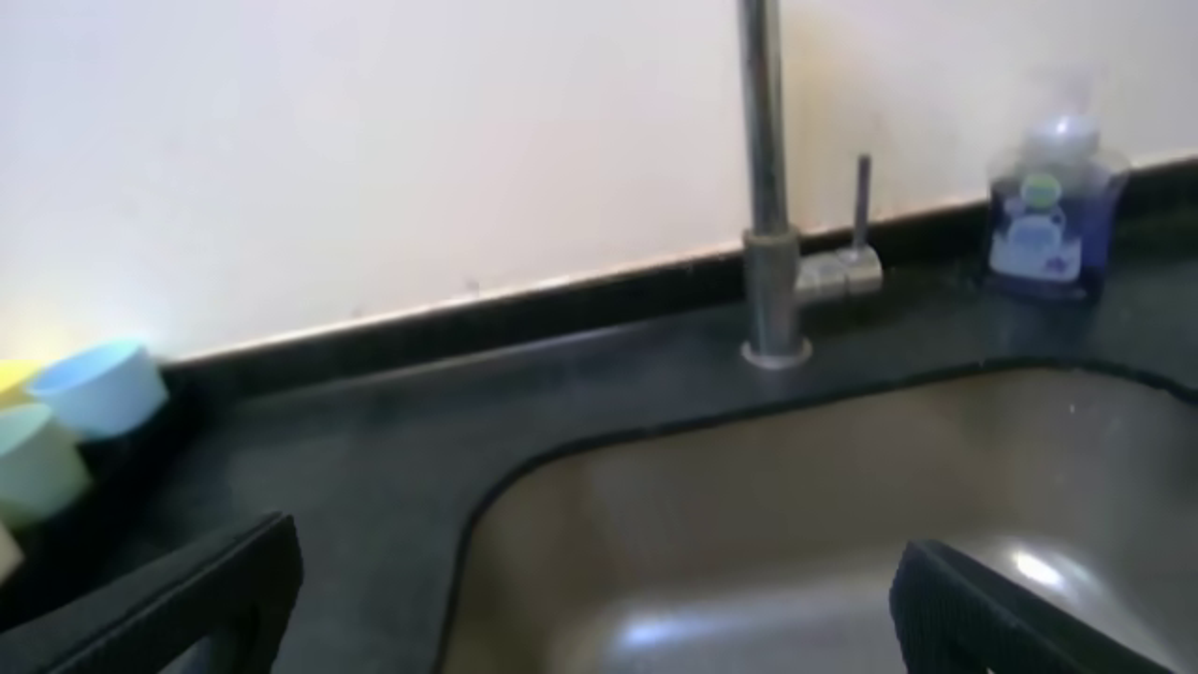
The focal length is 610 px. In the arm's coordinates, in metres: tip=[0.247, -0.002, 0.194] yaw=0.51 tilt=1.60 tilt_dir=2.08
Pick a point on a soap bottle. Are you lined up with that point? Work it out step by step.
Soap bottle: at (1052, 212)
Spot straight below the gripper: below the image
Gap right in the image ≈ 0.242 m
Gap up in the image ≈ 0.316 m
Image right, in the arm's axes = (cos(yaw), sin(yaw)) = (cos(0.51), sin(0.51)) = (0.873, 0.488)
Image up, in the arm's axes = (-sin(yaw), cos(yaw)) = (-0.488, 0.873)
Move = gap right × image right + gap up × image up = 0.242 × (0.873, 0.488) + 0.316 × (-0.488, 0.873) = (0.057, 0.394) m
New position = tip + move = (0.247, -0.002) + (0.057, 0.394) = (0.304, 0.392) m
Distance to move = √(0.057² + 0.394²) = 0.398 m
Lined up (within 0.02 m)? 0.398 ≥ 0.02, so no
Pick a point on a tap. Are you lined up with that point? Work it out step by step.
Tap: at (766, 188)
Spot straight below the gripper: below the image
Gap right in the image ≈ 0.067 m
Gap up in the image ≈ 0.296 m
Image right, in the arm's axes = (cos(yaw), sin(yaw)) = (cos(0.51), sin(0.51)) = (0.873, 0.488)
Image up, in the arm's axes = (-sin(yaw), cos(yaw)) = (-0.488, 0.873)
Move = gap right × image right + gap up × image up = 0.067 × (0.873, 0.488) + 0.296 × (-0.488, 0.873) = (-0.086, 0.291) m
New position = tip + move = (0.247, -0.002) + (-0.086, 0.291) = (0.161, 0.289) m
Distance to move = √((-0.086)² + 0.291²) = 0.303 m
Lined up (within 0.02 m)? 0.303 ≥ 0.02, so no
